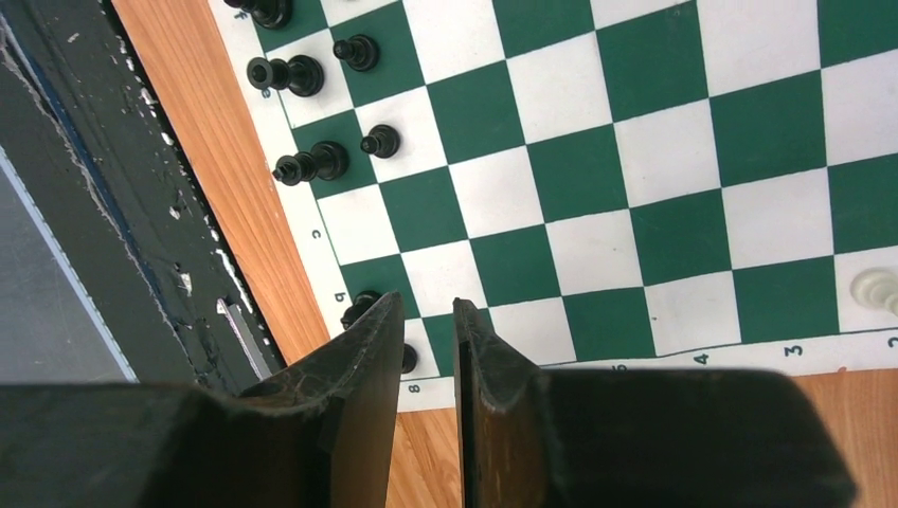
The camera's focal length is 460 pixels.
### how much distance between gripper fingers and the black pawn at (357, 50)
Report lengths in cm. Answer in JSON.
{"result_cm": 11.9}

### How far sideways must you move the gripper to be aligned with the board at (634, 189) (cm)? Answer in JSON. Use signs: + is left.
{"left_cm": -8.8}

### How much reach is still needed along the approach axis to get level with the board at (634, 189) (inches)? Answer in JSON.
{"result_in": 2.5}

